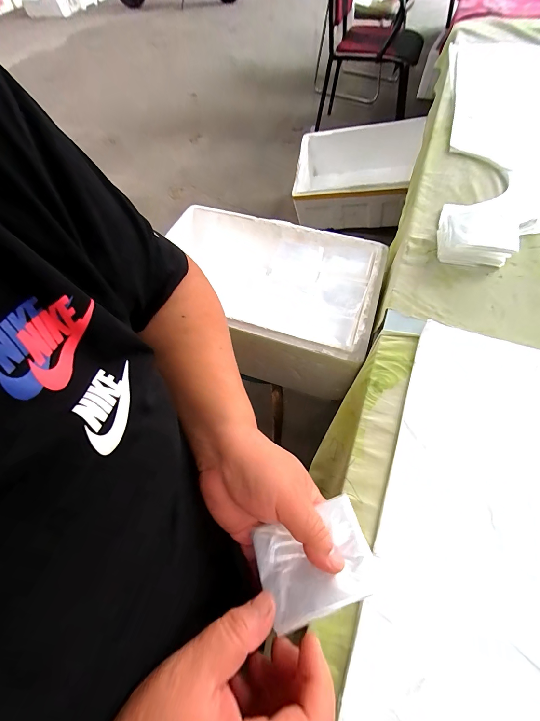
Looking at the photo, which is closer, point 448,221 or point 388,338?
point 388,338

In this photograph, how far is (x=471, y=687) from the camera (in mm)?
217

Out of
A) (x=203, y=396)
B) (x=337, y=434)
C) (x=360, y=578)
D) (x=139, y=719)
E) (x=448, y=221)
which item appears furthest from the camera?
(x=448, y=221)

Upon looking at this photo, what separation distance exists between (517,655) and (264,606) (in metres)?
0.20

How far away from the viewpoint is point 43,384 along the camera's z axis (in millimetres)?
143

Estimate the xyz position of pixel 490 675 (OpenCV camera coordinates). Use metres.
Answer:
(0.161, 0.231, 0.221)

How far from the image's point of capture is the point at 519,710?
210 millimetres

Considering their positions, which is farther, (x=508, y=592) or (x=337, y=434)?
(x=337, y=434)

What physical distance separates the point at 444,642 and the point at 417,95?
293.8cm

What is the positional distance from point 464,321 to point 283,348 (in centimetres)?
24.2

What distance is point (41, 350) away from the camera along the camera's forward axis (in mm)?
146

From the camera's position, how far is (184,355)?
28.4 centimetres

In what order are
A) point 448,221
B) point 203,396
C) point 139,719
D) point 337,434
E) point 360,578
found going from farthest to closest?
1. point 448,221
2. point 337,434
3. point 203,396
4. point 360,578
5. point 139,719

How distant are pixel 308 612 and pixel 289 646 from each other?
2.7 centimetres

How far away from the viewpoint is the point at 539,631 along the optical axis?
0.757 ft

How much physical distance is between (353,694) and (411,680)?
0.04m

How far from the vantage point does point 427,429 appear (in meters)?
0.32

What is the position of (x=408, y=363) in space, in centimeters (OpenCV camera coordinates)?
(16.5, 0.4, 36.1)

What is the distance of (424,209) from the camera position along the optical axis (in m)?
0.52

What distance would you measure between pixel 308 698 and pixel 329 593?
5.2 cm

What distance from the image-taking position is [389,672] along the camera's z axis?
222 millimetres

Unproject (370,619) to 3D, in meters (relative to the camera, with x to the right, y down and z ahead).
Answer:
(0.079, 0.205, 0.238)

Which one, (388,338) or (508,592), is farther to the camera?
(388,338)
